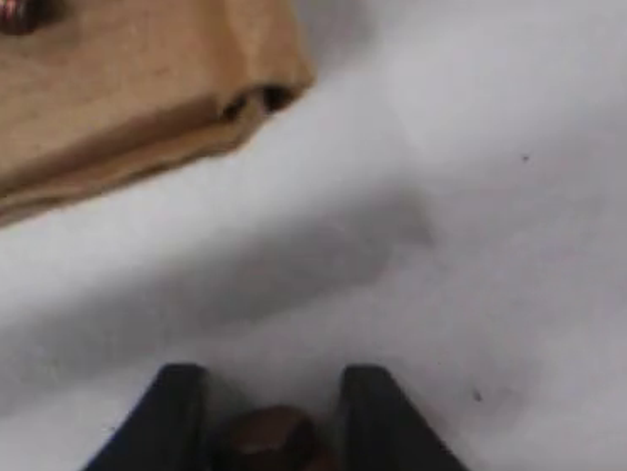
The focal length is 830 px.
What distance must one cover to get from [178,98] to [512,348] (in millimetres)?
60

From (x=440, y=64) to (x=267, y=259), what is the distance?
0.037 m

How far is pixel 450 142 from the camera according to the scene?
0.390 feet

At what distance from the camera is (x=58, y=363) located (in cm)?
12.5

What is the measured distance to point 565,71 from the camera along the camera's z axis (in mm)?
117

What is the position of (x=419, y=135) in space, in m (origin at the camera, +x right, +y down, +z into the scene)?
(0.015, -0.014, 0.119)

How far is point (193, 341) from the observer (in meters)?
0.124

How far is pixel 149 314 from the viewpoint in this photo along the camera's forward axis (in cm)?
12.3

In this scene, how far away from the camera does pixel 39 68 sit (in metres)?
0.117

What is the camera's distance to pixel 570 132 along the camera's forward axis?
0.118m

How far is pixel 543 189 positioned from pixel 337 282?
3.2 cm

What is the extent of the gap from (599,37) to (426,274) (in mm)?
40

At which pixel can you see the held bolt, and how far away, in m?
(274,466), 0.114 m

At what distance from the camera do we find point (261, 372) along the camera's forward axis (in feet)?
0.407

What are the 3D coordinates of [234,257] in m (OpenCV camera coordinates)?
(-0.012, 0.003, 0.122)
